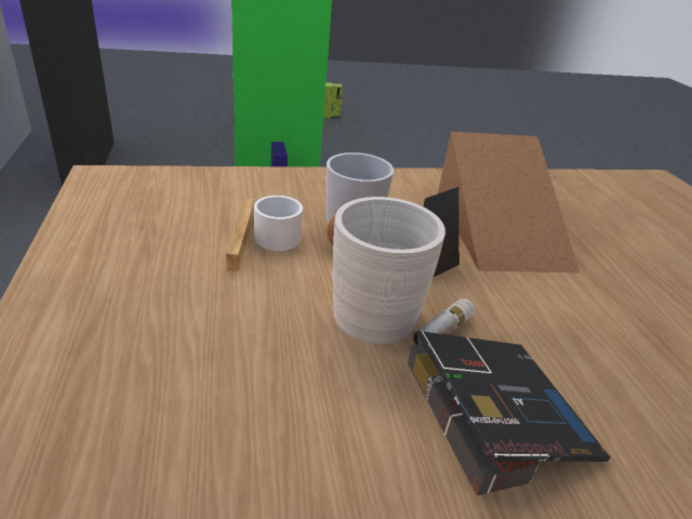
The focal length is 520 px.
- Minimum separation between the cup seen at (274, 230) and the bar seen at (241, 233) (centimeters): 0.6 cm
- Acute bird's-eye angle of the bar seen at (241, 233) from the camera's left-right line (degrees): 90°
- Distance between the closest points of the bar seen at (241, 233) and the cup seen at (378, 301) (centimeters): 9.6 cm
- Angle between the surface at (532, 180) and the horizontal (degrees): 26°
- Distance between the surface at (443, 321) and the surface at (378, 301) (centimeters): 6.8 cm
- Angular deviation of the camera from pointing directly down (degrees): 56°
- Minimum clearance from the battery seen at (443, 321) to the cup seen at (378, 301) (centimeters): 0.6 cm
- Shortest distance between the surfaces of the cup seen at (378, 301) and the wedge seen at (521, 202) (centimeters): 10.0 cm
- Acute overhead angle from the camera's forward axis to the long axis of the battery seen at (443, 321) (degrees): 40°
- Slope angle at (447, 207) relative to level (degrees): 74°
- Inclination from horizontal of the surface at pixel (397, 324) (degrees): 83°
